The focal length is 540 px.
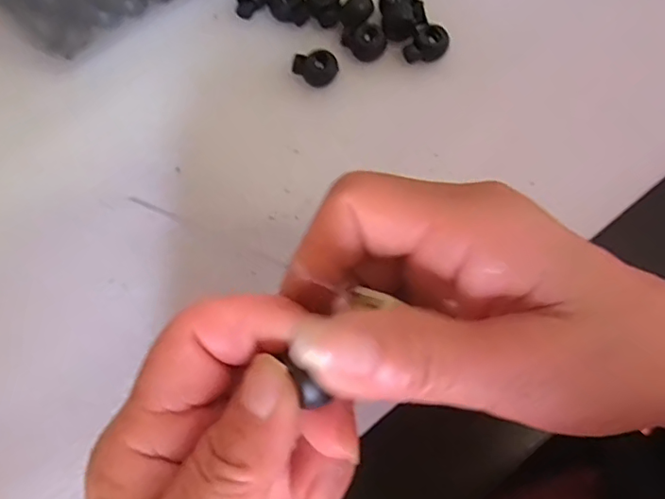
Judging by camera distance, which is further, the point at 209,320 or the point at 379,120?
the point at 379,120

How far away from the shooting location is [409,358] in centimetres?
14.2

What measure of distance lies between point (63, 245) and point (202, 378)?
0.160 m

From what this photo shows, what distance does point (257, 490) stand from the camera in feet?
0.455

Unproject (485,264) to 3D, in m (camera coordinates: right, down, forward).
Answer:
(0.042, 0.004, 0.151)

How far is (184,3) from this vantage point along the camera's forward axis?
0.312 metres

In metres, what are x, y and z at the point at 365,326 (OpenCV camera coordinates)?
(0.009, 0.020, 0.144)

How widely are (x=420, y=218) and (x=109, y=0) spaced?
0.222 meters

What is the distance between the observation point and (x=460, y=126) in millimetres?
281

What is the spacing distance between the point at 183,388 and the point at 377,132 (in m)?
0.180

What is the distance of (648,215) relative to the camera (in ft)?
1.794

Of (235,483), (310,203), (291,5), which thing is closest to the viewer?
(235,483)

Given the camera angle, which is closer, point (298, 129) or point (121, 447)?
point (121, 447)

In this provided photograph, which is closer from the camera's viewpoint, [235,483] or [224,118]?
[235,483]

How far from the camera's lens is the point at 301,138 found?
0.279 m

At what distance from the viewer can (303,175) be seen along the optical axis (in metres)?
0.274

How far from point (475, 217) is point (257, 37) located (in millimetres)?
196

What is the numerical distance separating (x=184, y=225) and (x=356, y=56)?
130 mm

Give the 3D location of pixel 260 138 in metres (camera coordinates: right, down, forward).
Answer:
(-0.037, -0.057, 0.278)

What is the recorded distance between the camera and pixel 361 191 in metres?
0.159

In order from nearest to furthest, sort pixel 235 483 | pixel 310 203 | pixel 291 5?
pixel 235 483 → pixel 310 203 → pixel 291 5

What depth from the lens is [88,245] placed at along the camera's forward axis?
10.61 inches

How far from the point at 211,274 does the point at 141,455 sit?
12.0cm
